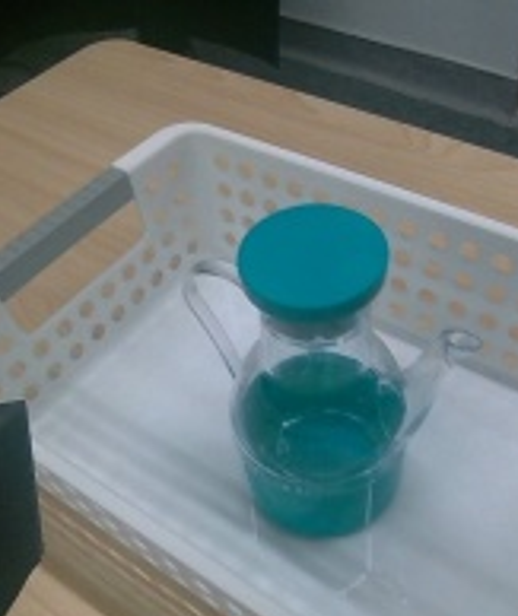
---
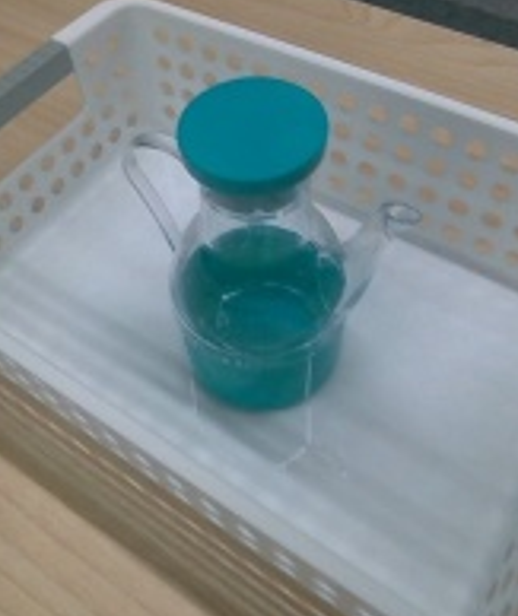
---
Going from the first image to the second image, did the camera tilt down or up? Down.
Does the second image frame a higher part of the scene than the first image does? No.
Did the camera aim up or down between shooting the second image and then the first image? Up.
